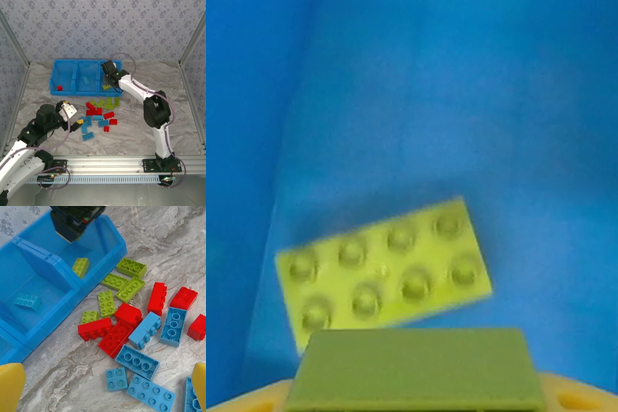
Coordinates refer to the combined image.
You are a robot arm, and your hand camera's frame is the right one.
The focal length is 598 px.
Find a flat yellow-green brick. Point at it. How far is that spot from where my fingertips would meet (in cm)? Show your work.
Where the fingertips would meet: at (414, 407), depth ≈ 9.3 cm
Flat yellow-green brick: at (383, 270), depth ≈ 18.9 cm
Forward = object depth - fingertip depth = 18.9 - 9.3 = 9.6 cm
Right of the fingertips ≈ -0.9 cm
Down from the fingertips ≈ -0.7 cm
Total distance = sqrt(forward^2 + right^2 + down^2) = sqrt(9.6^2 + (-0.9)^2 + (-0.7)^2) = 9.7 cm
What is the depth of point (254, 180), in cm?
19.2
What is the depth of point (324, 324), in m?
0.185
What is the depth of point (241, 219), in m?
0.184
